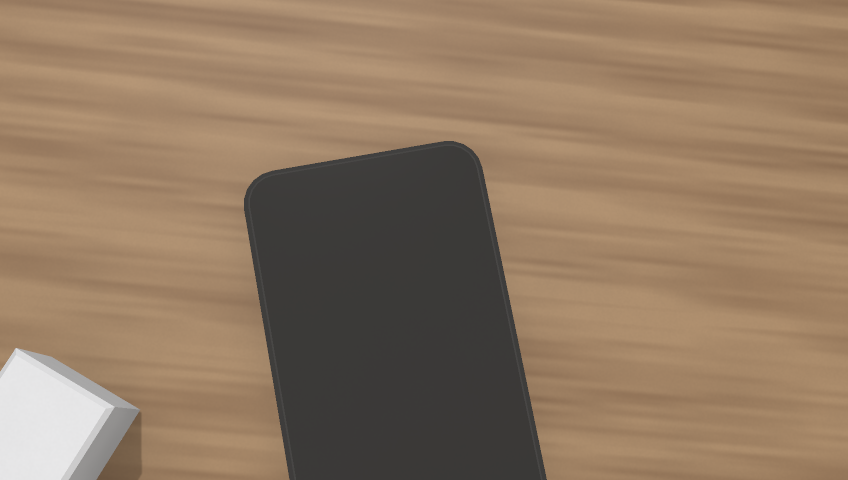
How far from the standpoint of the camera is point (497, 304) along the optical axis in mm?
322

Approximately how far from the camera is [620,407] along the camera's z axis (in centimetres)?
32.7

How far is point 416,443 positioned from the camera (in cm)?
31.3

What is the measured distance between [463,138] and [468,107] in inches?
0.40

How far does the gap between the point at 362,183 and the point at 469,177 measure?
1.28 inches

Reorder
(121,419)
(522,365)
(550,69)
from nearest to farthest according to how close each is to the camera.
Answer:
(121,419) → (522,365) → (550,69)

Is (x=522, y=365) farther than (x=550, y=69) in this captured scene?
No

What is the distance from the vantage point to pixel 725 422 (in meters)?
0.328

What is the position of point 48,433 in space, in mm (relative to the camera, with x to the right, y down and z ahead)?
(-97, 50, 281)

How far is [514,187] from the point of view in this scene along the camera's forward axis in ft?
1.106

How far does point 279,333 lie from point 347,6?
0.351 feet

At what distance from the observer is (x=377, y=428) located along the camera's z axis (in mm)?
314

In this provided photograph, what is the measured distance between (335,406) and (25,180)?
0.117 m

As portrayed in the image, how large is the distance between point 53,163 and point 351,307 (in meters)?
0.102

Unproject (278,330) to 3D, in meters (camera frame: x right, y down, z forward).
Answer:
(-0.043, 0.027, 0.317)

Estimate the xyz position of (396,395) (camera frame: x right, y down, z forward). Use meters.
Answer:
(-0.008, 0.045, 0.316)

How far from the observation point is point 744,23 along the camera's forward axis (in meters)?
0.351

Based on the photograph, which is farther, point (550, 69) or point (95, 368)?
point (550, 69)

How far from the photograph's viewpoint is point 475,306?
12.66 inches

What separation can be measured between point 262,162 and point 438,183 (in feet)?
0.181

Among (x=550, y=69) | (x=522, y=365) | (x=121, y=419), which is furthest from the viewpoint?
(x=550, y=69)

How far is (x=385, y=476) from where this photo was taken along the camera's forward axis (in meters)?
0.311
